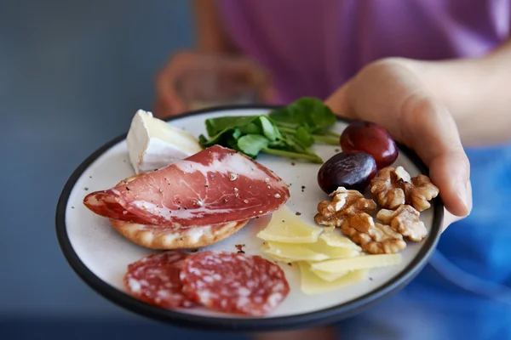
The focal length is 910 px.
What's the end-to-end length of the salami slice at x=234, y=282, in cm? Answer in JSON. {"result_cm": 5.1}
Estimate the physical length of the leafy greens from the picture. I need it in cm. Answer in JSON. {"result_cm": 8.1}
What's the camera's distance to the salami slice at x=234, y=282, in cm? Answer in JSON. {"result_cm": 43.3}
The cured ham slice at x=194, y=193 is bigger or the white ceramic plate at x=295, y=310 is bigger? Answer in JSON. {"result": "white ceramic plate"}
